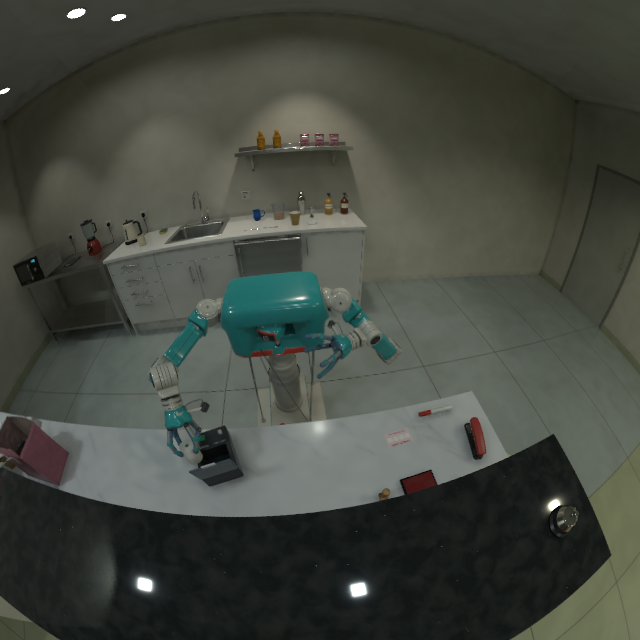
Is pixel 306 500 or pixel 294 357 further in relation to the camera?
pixel 294 357

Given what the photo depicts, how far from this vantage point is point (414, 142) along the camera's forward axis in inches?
88.58

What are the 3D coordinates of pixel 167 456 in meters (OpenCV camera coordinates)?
(-0.524, 0.469, 0.758)

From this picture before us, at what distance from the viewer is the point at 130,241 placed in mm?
2162

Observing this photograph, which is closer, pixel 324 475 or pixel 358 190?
pixel 324 475

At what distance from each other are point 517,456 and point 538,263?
4385 mm

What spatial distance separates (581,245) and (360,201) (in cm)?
333.3

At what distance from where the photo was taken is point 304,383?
1736 millimetres

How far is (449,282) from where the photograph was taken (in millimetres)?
3222

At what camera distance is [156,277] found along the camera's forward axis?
216.4 cm

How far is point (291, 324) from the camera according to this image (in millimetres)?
1209

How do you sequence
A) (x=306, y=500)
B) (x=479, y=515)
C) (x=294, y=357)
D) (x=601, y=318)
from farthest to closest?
(x=601, y=318), (x=294, y=357), (x=306, y=500), (x=479, y=515)

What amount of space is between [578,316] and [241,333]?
421.4 centimetres

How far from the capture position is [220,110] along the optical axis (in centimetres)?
184.7

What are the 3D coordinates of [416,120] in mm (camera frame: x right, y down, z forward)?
(961, -1986, 2102)

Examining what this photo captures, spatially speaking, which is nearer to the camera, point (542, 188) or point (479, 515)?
point (479, 515)

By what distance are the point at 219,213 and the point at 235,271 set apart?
724mm

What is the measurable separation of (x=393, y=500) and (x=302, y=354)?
6.037 ft

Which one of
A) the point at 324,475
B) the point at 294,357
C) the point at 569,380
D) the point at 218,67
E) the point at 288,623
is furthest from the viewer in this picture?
the point at 569,380

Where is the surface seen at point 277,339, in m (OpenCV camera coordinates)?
(-0.171, 0.078, 1.089)

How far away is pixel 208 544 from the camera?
38.4 centimetres

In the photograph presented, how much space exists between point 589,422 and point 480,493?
89.81 inches

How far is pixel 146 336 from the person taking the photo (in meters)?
2.479
